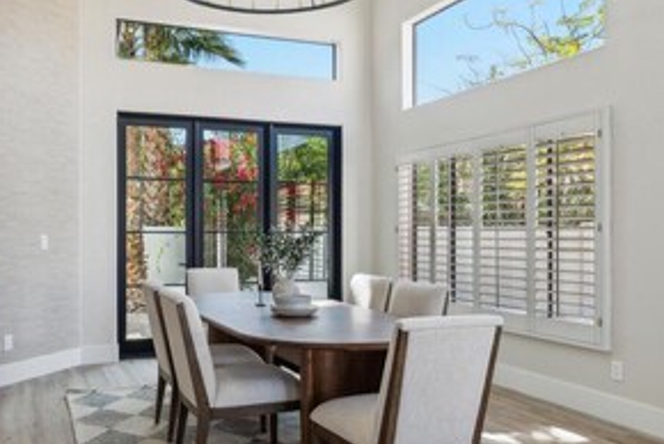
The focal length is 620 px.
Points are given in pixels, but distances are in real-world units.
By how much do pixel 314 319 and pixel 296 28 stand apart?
162 inches

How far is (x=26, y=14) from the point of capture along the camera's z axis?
5007 millimetres

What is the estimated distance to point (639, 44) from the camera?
412 centimetres

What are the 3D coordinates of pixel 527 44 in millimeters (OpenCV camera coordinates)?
(1489, -1381, 5059)

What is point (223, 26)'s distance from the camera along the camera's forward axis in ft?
20.5

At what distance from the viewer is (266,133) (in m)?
6.52

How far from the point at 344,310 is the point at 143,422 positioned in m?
1.49

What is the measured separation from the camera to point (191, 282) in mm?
4861

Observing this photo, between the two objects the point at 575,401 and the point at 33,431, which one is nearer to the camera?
the point at 33,431

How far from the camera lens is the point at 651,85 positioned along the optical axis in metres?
4.05

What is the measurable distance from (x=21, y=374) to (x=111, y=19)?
131 inches

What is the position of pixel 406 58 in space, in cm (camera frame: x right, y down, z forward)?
(71, -166, 644)

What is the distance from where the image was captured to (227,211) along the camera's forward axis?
6.36m

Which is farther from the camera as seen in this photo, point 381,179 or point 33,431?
point 381,179

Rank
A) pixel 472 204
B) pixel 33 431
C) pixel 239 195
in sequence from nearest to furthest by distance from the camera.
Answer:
pixel 33 431 < pixel 472 204 < pixel 239 195

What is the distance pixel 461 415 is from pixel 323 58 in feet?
16.8

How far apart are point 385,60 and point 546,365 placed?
3.57m

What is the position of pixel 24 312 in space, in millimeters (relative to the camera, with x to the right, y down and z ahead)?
(-2580, 754, 4922)

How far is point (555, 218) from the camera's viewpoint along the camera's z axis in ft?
15.1

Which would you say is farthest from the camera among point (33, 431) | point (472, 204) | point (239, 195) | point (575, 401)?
point (239, 195)

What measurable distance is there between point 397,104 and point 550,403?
10.8ft

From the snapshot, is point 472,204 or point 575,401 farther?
point 472,204

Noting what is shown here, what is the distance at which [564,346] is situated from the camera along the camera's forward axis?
15.0 ft
